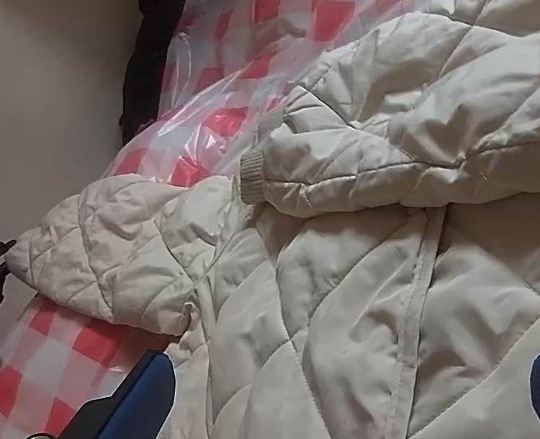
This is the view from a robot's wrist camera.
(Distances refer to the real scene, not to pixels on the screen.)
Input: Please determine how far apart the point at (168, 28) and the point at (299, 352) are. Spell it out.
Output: seven hundred nine millimetres
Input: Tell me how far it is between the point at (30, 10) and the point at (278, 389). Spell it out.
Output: one thousand fifteen millimetres
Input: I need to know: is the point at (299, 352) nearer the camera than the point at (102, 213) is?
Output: yes
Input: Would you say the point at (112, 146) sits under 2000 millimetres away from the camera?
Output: yes
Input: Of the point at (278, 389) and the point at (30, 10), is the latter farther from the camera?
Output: yes
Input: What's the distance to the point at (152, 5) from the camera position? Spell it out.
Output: eight hundred two millimetres
